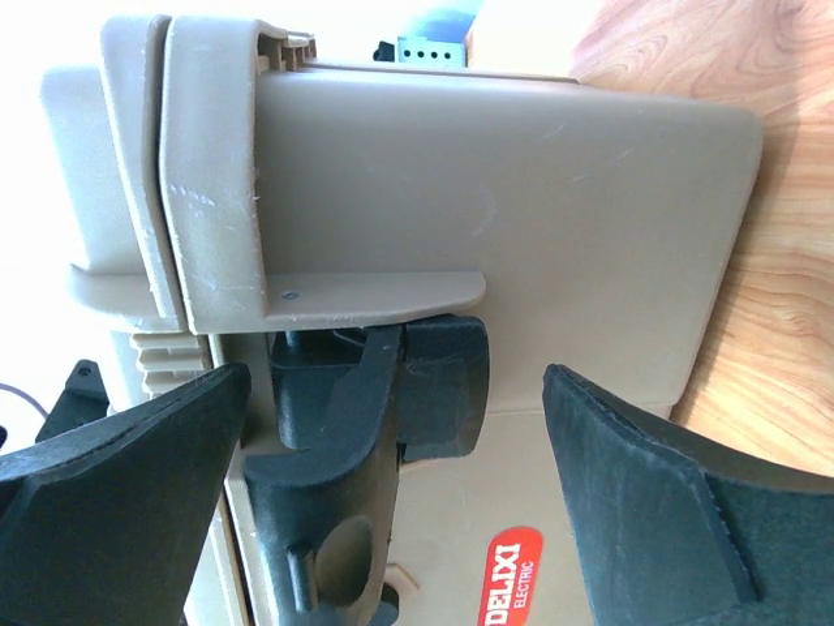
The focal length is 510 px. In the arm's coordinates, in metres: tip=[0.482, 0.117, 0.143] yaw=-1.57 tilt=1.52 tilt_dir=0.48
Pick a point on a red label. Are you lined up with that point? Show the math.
Red label: pixel (514, 554)
Going straight down, the gripper lands at: (774, 380)
Error right in the image ≈ -0.085 m
Error up in the image ≈ -0.070 m
Image right, in the arm's axes = (cos(yaw), sin(yaw)) = (cos(-1.57), sin(-1.57)) = (0.001, -1.000)
Image up, in the arm's axes = (-sin(yaw), cos(yaw)) = (1.000, 0.001)
Move = error right · image right + error up · image up = -0.085 · (0.001, -1.000) + (-0.070) · (1.000, 0.001) = (-0.070, 0.085) m
Goal = tip + move = (0.482, 0.117) + (-0.070, 0.085) = (0.412, 0.202) m
Distance to move = √((-0.070)² + 0.085²) = 0.110 m
Lined up (within 0.02 m)? 0.110 ≥ 0.02, so no
